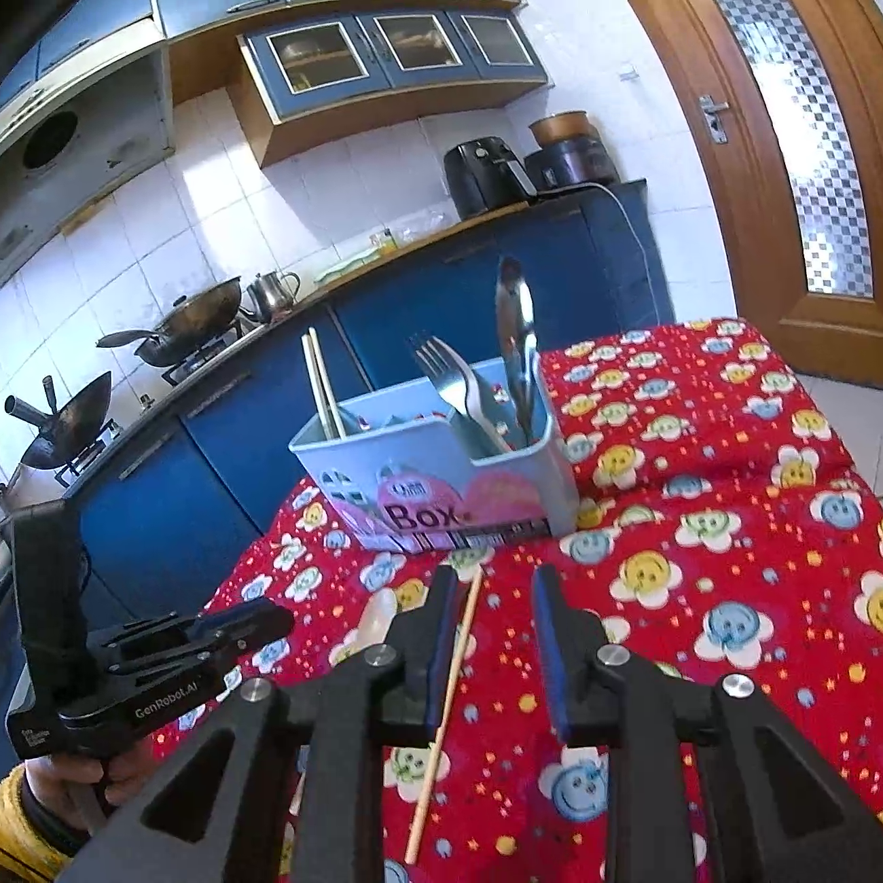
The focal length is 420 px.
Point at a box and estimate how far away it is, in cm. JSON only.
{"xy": [406, 485], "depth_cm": 26.8}
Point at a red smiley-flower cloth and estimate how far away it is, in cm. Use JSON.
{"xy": [730, 541], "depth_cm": 20.7}
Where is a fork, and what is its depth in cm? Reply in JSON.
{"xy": [451, 375], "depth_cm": 27.7}
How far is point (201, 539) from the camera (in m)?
0.702
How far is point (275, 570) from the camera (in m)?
0.368
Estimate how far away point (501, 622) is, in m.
0.231
